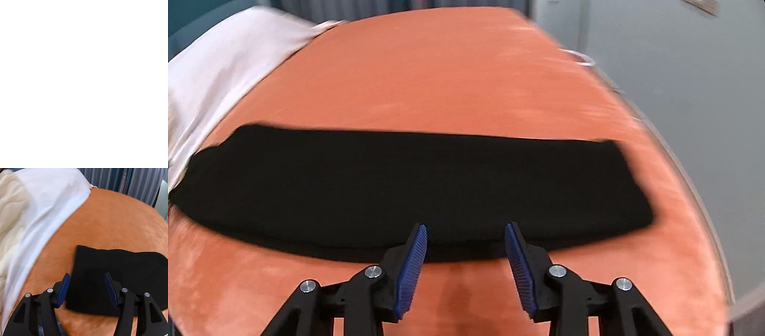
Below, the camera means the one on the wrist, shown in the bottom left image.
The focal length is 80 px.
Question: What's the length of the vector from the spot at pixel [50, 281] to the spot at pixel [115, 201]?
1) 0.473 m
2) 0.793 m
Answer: 2

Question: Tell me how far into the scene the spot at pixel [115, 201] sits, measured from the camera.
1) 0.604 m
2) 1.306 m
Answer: 1

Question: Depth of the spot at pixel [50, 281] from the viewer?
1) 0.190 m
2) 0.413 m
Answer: 1

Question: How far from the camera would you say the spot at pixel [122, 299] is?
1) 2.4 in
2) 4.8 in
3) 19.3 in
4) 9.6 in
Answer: 1

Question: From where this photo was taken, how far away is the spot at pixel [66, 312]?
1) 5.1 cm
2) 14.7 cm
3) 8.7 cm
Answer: 2

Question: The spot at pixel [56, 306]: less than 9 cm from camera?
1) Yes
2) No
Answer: 1

